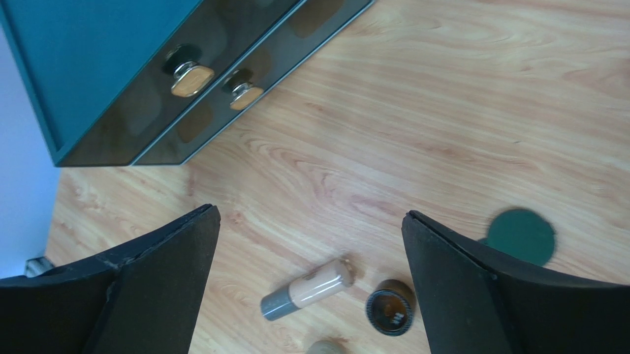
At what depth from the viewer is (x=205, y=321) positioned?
451 millimetres

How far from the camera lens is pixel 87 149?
31.3 cm

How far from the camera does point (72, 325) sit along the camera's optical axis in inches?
2.37

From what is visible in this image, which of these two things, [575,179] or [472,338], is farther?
[575,179]

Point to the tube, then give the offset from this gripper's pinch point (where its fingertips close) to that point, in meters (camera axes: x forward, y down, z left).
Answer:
(311, 289), offset (0.194, 0.106, -0.001)

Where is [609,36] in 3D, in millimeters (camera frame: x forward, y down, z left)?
(253, -113, -240)

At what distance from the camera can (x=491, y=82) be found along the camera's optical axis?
289mm

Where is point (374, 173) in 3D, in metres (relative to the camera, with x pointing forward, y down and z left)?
(0.339, -0.002, -0.068)

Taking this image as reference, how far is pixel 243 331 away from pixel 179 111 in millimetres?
294

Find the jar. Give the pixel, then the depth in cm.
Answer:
(391, 309), 30.5 cm

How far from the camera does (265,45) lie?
1.003 ft

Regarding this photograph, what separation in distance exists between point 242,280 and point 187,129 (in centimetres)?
20.7

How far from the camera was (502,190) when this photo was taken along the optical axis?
289 mm

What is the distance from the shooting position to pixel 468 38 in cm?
29.6

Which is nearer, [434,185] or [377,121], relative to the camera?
[434,185]

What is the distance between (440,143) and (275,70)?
19.3cm

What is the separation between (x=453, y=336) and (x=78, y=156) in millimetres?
360

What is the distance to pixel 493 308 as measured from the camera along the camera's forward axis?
0.237 feet

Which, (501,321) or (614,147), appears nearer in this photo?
(501,321)
